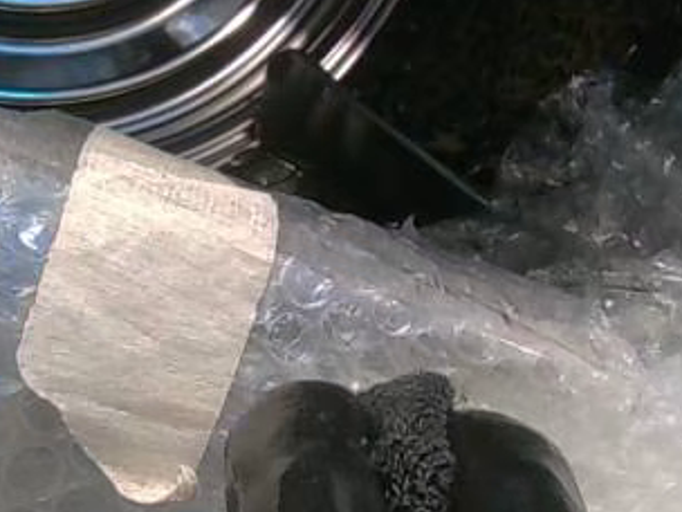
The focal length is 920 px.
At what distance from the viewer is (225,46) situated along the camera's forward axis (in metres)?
0.720

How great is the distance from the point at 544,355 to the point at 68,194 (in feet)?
0.312

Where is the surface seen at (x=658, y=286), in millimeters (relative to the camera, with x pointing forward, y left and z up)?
(211, -73, -7)

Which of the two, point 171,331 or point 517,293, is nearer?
point 171,331

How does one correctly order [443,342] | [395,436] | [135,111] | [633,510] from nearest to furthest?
1. [395,436]
2. [443,342]
3. [633,510]
4. [135,111]

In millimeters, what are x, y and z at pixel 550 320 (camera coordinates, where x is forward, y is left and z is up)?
(177, -41, -13)

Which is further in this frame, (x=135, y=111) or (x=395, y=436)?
(x=135, y=111)

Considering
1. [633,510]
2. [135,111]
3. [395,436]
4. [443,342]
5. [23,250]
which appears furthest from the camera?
[135,111]

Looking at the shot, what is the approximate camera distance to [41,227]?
5.09 inches

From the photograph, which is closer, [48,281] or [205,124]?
[48,281]

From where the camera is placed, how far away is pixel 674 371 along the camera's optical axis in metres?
0.205

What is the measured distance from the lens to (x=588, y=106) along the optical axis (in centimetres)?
27.0

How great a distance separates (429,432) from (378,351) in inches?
3.03

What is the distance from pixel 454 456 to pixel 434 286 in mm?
88

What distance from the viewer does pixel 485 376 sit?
172 mm

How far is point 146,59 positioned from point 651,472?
0.596m

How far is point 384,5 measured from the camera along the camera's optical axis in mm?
670

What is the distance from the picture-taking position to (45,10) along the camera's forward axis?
0.686 metres

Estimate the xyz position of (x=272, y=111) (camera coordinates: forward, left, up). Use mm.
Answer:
(673, 50, 104)

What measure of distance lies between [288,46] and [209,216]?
57.7cm

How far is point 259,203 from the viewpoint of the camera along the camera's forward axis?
0.151 meters

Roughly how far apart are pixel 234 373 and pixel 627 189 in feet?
0.413

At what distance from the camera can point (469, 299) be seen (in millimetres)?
169
